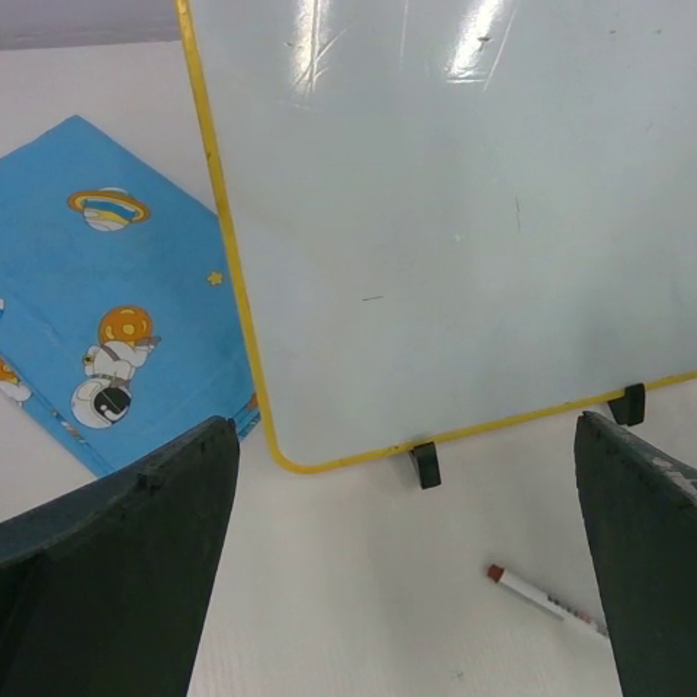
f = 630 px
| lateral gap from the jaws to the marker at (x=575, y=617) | Right: 104 millimeters |
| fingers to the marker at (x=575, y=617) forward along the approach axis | 37 millimeters |
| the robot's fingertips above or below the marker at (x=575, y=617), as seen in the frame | Above |
